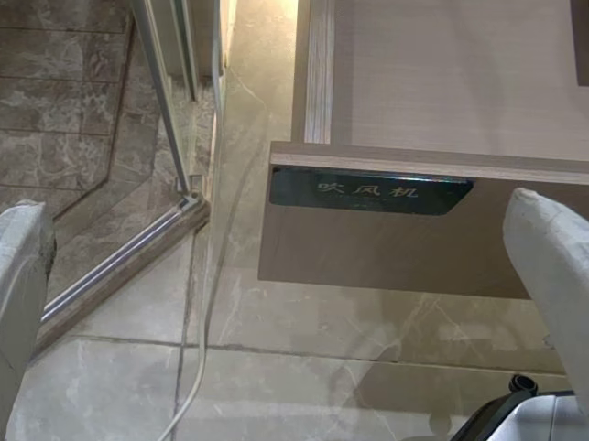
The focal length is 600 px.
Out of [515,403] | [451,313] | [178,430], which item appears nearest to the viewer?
[515,403]

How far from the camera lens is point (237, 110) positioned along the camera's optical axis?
2.587 feet

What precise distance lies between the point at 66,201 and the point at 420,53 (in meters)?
0.44

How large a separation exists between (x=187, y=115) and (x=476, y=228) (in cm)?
43.9

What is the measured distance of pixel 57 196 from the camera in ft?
2.15

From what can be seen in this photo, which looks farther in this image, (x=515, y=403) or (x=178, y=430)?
(x=178, y=430)

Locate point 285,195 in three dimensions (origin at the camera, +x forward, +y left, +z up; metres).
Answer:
(0.307, 0.007, 0.013)

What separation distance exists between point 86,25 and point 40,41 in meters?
0.07

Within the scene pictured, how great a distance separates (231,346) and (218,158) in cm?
23.9

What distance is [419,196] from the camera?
306mm

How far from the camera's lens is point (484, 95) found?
535mm

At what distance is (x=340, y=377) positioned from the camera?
0.68 meters

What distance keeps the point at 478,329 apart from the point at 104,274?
44.0 cm

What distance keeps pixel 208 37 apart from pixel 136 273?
0.29 metres

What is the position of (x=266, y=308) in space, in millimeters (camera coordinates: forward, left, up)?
(701, 38, -105)

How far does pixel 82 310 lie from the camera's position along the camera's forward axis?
0.66 metres

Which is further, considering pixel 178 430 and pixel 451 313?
pixel 451 313

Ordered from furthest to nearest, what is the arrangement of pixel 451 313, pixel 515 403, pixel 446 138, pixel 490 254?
pixel 451 313 → pixel 446 138 → pixel 515 403 → pixel 490 254

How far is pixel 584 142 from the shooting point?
0.53m

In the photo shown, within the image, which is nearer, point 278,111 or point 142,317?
point 142,317

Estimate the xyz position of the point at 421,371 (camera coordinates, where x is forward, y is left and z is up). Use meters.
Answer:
(0.697, -0.141, -0.175)

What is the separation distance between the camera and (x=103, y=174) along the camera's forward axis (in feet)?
2.38

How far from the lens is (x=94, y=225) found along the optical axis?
68.9 cm
